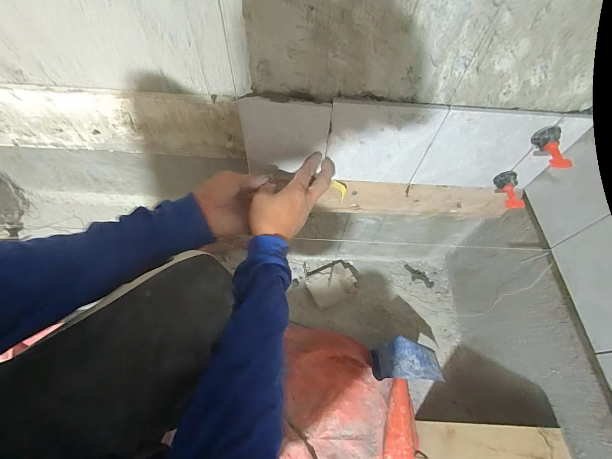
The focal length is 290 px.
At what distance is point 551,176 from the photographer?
17.82 inches

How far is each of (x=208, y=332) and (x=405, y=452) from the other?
0.50m

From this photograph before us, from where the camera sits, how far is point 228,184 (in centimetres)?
38.4

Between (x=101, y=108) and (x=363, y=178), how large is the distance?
1.801 feet

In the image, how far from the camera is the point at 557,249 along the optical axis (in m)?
0.44

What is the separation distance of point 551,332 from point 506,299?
0.10 m

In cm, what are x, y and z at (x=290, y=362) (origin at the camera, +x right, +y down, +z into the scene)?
(-3.5, 30.4, 67.2)

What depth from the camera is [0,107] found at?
605 millimetres

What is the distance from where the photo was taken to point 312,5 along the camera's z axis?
30.1 centimetres

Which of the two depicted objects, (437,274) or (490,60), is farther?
(437,274)

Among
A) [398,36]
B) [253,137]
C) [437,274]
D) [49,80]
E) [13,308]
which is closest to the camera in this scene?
[13,308]

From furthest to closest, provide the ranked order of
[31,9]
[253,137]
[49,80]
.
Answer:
[49,80] → [31,9] → [253,137]

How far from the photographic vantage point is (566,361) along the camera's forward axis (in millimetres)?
440

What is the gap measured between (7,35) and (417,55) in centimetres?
68.2

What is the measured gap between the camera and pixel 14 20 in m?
0.49

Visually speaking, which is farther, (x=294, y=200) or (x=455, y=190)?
(x=455, y=190)

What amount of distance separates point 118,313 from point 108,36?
47.1 centimetres

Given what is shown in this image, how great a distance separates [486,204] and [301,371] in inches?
20.43

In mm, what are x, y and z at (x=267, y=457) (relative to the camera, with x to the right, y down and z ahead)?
(-33, 191, 246)

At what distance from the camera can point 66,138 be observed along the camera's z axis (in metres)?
0.68

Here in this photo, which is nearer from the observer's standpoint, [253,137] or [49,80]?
[253,137]

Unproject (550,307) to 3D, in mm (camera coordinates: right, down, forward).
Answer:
(392, 125, 472)

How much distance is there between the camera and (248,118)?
0.39 metres
